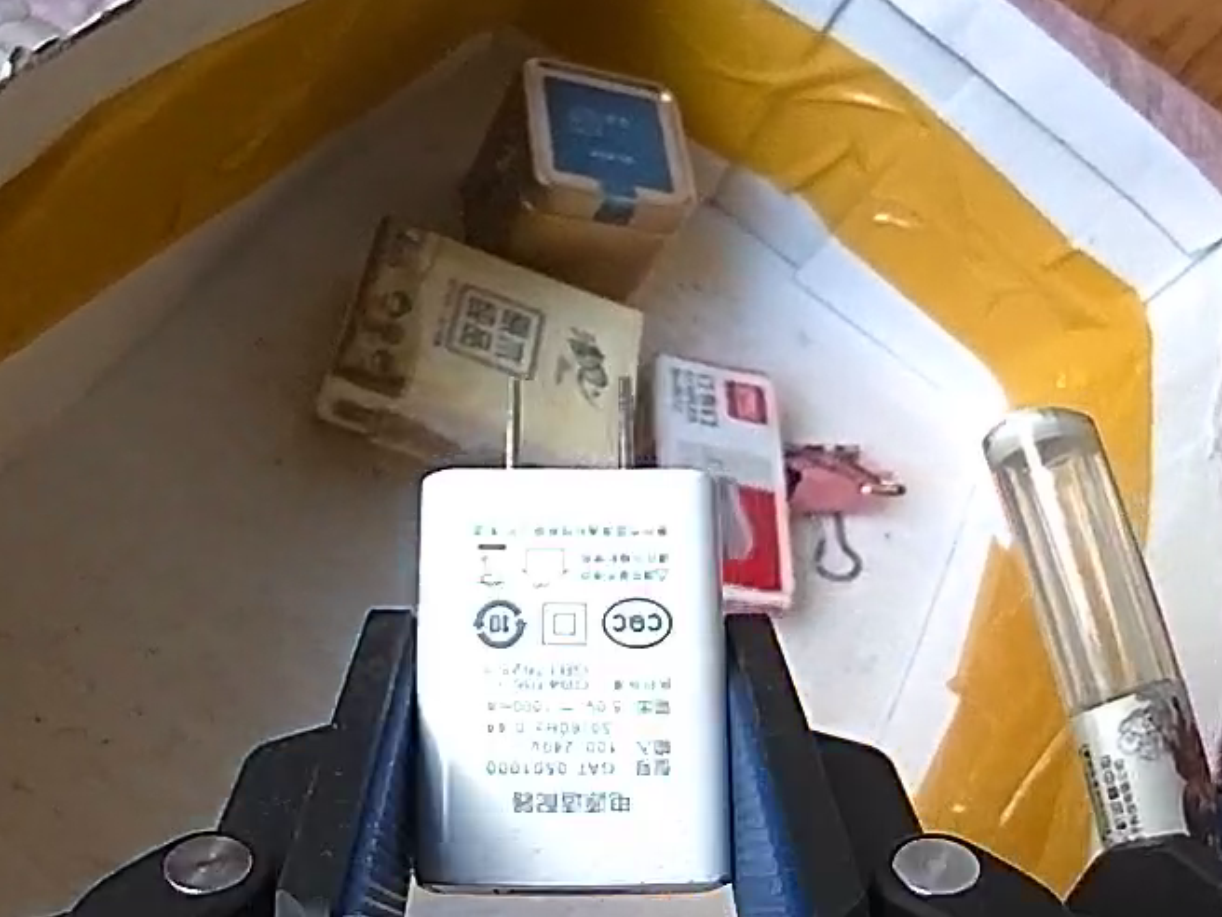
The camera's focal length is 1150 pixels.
1. Any idea how wide the white power adapter is? Answer in a sentence.
The span of the white power adapter from edge to edge is 1.1 inches.
2. Estimate the camera's range to the white power adapter. Answer in a sentence.
Looking through the camera, the white power adapter is about 4.3 inches away.
